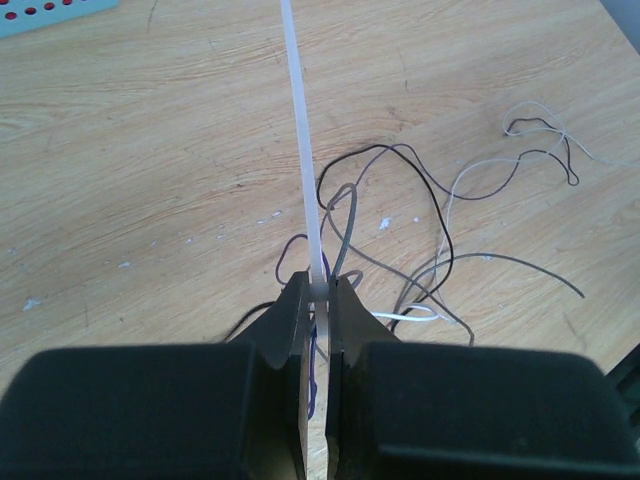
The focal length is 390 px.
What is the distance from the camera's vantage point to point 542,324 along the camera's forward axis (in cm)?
39.9

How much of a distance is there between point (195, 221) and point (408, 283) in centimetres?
20.1

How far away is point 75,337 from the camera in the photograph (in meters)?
0.284

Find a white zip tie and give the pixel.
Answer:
[303,150]

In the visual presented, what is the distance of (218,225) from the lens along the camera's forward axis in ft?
1.105

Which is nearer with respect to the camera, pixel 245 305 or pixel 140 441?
pixel 140 441

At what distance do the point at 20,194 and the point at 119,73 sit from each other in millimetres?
136

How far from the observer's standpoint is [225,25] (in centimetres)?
39.6

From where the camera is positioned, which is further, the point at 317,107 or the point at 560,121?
the point at 560,121

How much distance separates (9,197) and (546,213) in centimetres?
51.8

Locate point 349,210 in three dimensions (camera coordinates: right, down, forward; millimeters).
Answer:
(28, -29, 376)

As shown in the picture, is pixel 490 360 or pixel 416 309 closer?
pixel 490 360

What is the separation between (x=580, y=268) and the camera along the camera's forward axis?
43.4 centimetres

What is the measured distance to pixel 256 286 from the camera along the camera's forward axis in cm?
33.1

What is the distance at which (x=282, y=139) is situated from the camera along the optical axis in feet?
1.237

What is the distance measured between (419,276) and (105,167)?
0.968 feet

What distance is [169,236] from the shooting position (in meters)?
0.323

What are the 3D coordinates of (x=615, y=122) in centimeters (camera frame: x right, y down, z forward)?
(39.6, -15.9, 52.0)
